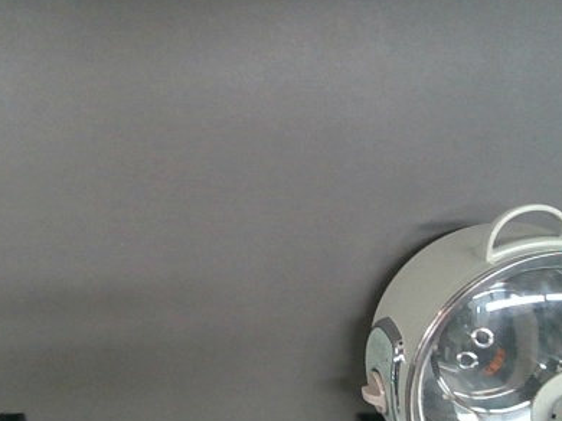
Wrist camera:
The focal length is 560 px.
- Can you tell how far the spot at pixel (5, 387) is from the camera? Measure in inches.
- 22.1 inches
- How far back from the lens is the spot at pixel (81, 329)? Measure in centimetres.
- 56.0 centimetres
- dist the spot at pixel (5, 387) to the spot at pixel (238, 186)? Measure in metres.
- 0.331 metres
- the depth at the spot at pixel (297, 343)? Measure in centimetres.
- 58.7 centimetres
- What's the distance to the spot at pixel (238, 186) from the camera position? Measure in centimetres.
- 55.7 centimetres
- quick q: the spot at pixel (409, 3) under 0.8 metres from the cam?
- yes
